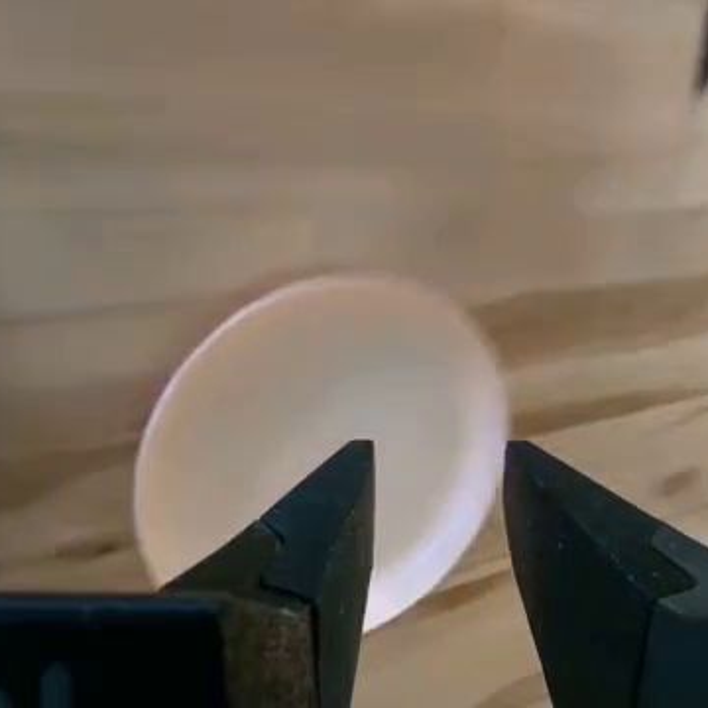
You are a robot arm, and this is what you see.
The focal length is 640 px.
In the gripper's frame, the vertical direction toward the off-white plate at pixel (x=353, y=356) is down.
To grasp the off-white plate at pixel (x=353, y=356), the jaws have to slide left.
